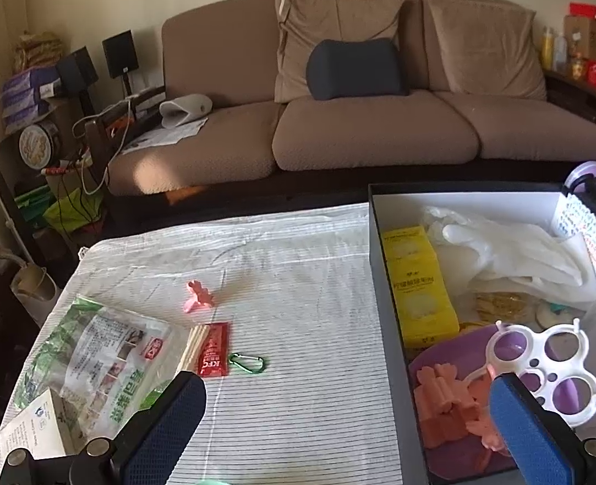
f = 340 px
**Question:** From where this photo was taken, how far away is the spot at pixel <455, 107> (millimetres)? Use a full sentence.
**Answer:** The distance between the lens and the spot at pixel <455, 107> is 1078 millimetres.

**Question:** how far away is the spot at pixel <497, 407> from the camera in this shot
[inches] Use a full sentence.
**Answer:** The spot at pixel <497, 407> has a depth from the camera of 3.5 inches.

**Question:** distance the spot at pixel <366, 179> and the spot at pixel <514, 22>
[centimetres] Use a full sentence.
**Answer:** Measured point to point, the spot at pixel <366, 179> and the spot at pixel <514, 22> are 113.7 centimetres apart.

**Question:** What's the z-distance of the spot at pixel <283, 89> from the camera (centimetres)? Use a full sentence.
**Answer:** The z-distance from the camera to the spot at pixel <283, 89> is 129.1 centimetres.

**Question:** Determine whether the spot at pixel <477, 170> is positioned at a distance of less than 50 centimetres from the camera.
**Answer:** no

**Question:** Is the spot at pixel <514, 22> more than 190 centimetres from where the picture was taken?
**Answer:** no

